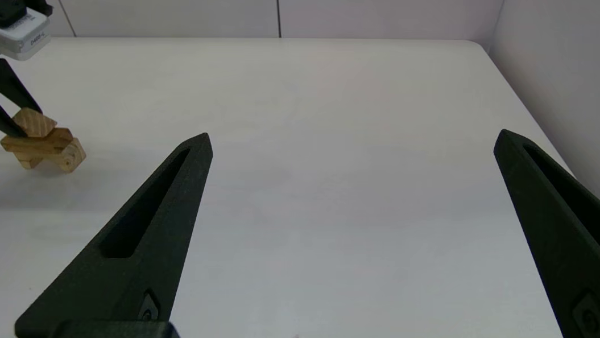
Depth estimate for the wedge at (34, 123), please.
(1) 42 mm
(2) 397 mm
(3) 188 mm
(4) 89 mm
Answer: (2) 397 mm
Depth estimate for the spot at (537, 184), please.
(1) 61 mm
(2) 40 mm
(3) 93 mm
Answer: (3) 93 mm
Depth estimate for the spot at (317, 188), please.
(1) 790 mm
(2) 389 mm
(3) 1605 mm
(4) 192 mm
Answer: (2) 389 mm
